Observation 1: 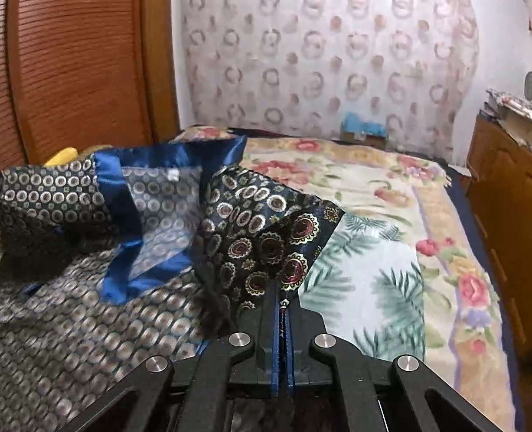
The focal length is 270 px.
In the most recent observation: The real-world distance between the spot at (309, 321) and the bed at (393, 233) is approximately 72.5 cm.
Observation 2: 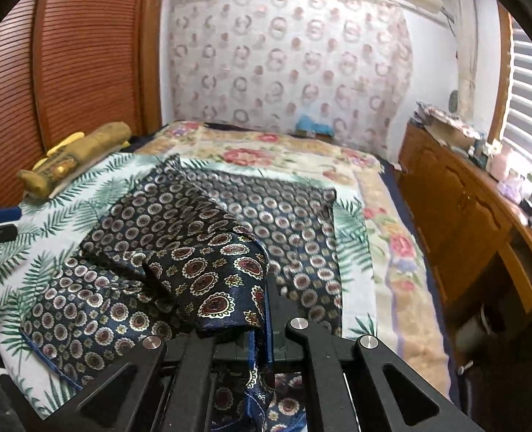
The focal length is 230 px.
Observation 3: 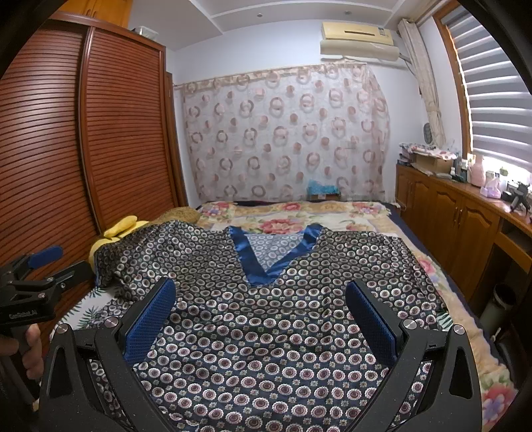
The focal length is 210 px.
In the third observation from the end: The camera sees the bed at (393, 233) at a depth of 72.0 cm.
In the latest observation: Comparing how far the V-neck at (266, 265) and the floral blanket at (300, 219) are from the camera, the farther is the floral blanket.
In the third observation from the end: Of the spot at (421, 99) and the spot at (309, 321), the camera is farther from the spot at (421, 99).
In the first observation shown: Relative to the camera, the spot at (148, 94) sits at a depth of 119.9 cm.
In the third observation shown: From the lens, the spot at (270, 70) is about 170.1 cm away.
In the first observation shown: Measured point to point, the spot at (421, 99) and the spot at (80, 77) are 197.3 cm apart.
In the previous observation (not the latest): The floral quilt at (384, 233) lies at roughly 70.3 cm from the camera.
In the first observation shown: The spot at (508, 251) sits 94.2 cm from the camera.
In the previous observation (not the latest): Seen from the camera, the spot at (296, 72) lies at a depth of 163.8 cm.
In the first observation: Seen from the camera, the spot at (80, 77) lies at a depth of 79.0 cm.
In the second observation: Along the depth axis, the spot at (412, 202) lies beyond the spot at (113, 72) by 69.4 cm.
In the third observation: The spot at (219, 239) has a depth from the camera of 49.0 cm.
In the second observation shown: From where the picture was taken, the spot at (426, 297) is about 48.9 cm away.
